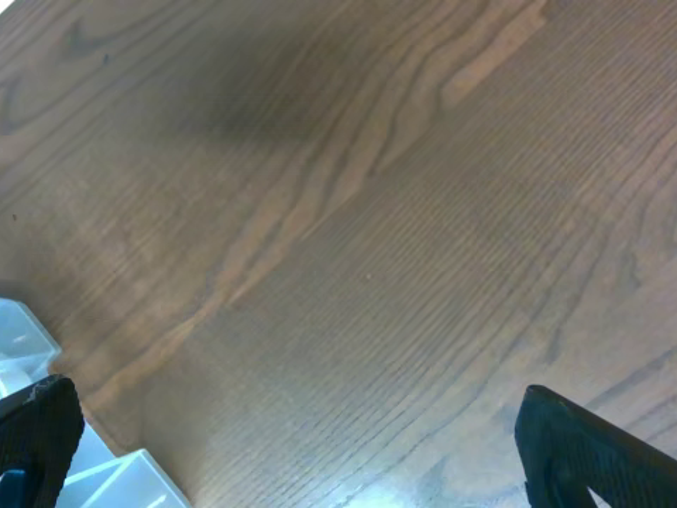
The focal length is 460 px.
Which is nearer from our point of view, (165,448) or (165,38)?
(165,448)

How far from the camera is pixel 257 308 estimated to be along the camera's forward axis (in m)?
0.34

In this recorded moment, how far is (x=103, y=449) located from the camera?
33.6 cm

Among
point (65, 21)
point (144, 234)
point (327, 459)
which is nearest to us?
point (327, 459)

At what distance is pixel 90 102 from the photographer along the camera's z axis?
1.219ft

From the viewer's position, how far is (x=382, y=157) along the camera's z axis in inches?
13.84

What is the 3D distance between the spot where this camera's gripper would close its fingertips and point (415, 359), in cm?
25.0

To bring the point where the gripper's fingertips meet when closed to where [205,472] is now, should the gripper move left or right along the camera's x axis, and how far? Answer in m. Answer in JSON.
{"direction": "left", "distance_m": 0.089}

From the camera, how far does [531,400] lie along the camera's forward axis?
9.4 cm

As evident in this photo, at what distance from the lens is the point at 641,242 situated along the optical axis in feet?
1.10

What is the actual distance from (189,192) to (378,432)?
231 mm

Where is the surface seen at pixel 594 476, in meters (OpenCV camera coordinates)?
(0.039, 0.034, 0.074)

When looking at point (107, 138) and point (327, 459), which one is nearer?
point (327, 459)

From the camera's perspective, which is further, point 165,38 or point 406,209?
point 165,38

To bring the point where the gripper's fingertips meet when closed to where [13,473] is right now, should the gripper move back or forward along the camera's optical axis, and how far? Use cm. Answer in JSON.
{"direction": "back", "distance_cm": 1.9}

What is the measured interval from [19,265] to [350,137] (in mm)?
295

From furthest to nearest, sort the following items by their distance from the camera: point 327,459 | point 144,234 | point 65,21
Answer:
point 65,21 → point 144,234 → point 327,459

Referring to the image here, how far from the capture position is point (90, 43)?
0.38 m

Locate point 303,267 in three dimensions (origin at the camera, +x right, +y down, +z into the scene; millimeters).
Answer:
(-27, 10, 345)

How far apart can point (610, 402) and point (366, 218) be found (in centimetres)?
20.5

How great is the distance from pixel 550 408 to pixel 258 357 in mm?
276

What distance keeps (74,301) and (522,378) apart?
1.131 ft

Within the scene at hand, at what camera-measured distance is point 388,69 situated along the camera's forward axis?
360 mm

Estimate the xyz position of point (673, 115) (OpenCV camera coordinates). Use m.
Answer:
(0.234, -0.098, 0.344)

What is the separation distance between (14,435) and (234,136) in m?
0.32

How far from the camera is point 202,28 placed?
374 mm

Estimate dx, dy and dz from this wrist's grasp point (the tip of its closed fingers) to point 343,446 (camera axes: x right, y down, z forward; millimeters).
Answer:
(13, 103, 234)
